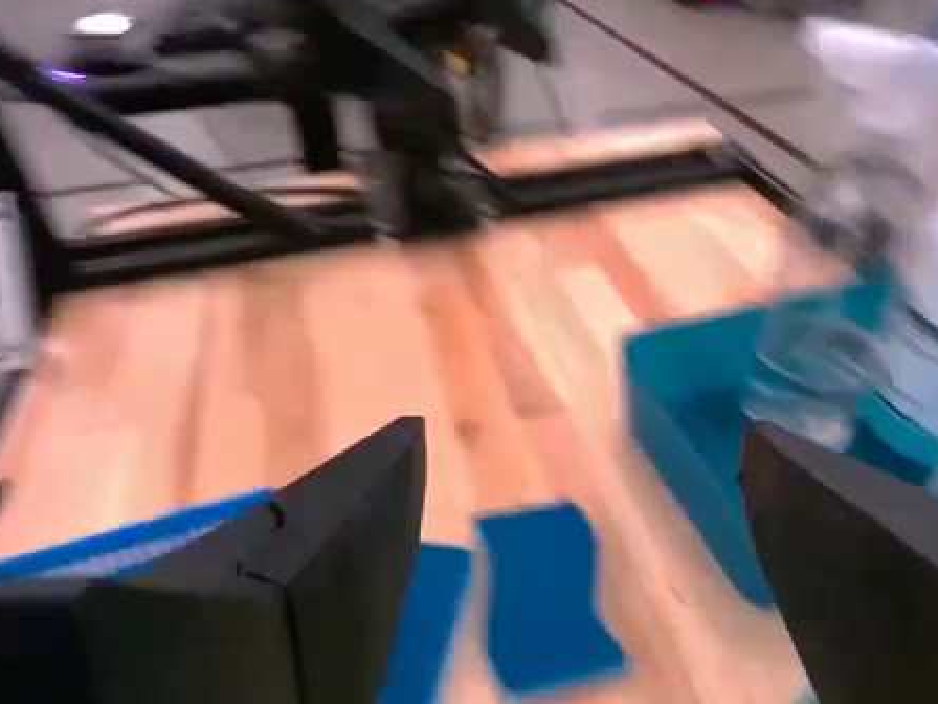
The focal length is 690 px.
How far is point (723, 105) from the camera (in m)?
3.360
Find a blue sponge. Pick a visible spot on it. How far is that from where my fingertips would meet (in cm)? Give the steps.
Where the fingertips would meet: pixel (587, 444), depth: about 10.9 cm
Blue sponge: pixel (555, 650), depth: about 35.6 cm
Ahead = object depth - fingertip depth = 35.6 - 10.9 = 24.7 cm
Right of the fingertips: about 0.7 cm
Down from the fingertips: about 15.0 cm
Total distance = sqrt(ahead^2 + right^2 + down^2) = sqrt(24.7^2 + 0.7^2 + 15.0^2) = 28.9 cm
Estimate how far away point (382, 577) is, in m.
0.084
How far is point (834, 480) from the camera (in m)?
0.081
